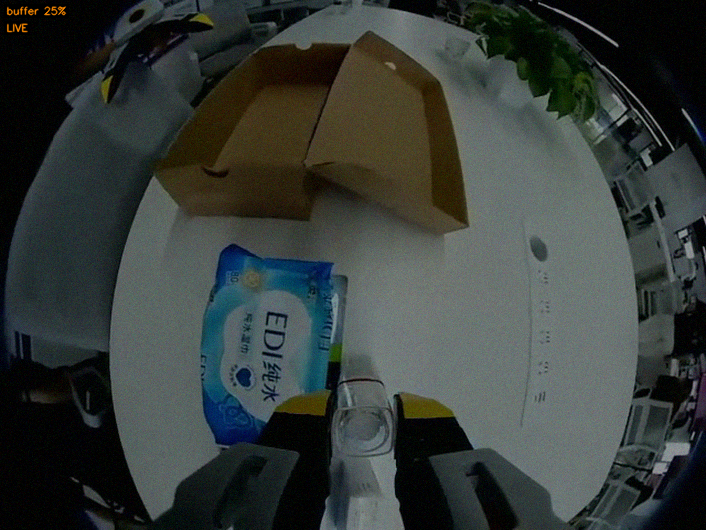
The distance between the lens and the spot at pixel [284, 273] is 182 mm.
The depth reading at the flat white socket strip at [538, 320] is 248 mm.
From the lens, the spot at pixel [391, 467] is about 189 mm away.
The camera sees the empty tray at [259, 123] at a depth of 255 mm.
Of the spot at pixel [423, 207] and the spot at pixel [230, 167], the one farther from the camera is the spot at pixel [423, 207].
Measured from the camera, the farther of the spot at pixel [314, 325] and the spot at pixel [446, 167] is the spot at pixel [446, 167].
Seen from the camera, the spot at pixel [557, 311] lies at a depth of 256 mm.
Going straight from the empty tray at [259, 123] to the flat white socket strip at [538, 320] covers 479 mm.
